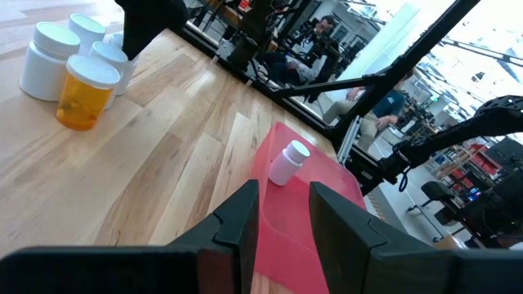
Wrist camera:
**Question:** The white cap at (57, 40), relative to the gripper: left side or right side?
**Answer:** Left, judging by the image.

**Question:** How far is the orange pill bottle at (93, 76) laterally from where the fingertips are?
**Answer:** 17 cm left or so.

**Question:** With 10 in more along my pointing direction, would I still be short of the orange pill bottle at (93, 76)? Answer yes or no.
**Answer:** no

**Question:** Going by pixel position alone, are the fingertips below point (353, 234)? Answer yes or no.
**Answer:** No.

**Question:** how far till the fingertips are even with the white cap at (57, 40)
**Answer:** 17 cm from the fingertips.

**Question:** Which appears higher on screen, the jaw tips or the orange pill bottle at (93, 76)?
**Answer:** In the image, the orange pill bottle at (93, 76) appears higher than the jaw tips.

